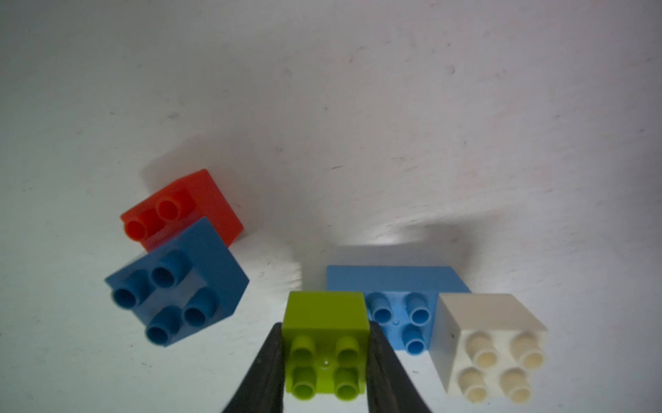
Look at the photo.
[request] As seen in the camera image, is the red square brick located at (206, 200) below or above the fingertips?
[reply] In the camera image, the red square brick located at (206, 200) is above the fingertips.
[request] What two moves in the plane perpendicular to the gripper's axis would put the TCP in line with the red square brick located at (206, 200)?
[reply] Go 1.9 inches left and 1.9 inches up.
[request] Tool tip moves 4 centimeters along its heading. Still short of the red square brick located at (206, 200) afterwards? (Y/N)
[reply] N.
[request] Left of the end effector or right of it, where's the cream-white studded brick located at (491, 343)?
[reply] Right, that's it.
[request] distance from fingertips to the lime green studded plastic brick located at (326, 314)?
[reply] 0.6 inches away.
